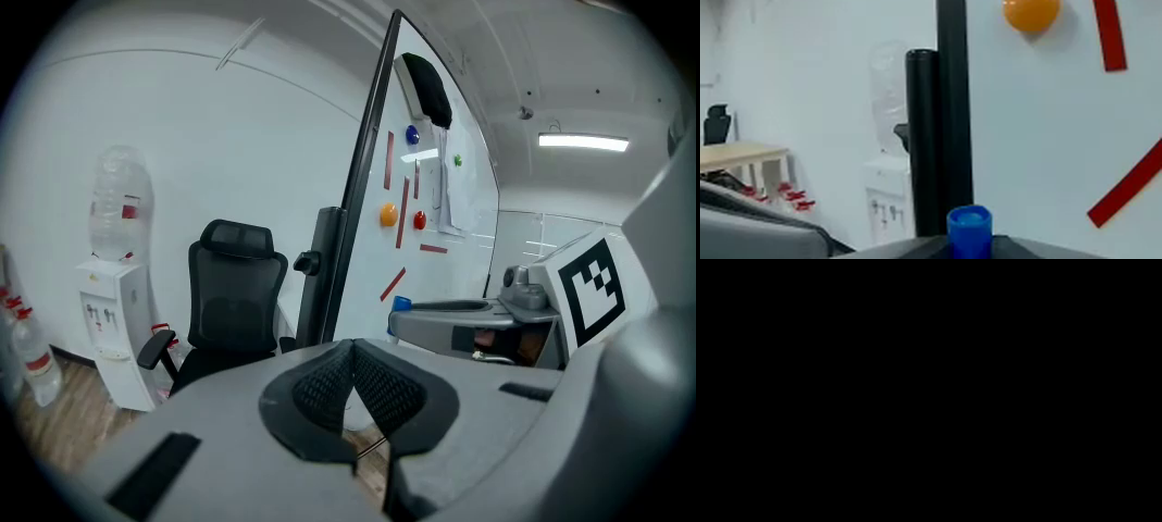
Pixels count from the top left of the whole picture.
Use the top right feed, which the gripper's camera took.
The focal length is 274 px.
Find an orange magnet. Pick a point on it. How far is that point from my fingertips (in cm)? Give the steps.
Where the fingertips would meet: at (954, 231), depth: about 10.7 cm
Orange magnet: at (1033, 4), depth: about 13.0 cm
Ahead = object depth - fingertip depth = 13.0 - 10.7 = 2.3 cm
Right of the fingertips: about 3.7 cm
Down from the fingertips: about -10.1 cm
Total distance = sqrt(ahead^2 + right^2 + down^2) = sqrt(2.3^2 + 3.7^2 + (-10.1)^2) = 11.0 cm
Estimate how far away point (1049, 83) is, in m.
0.137
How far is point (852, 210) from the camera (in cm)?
167.2
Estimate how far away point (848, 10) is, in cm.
161.0
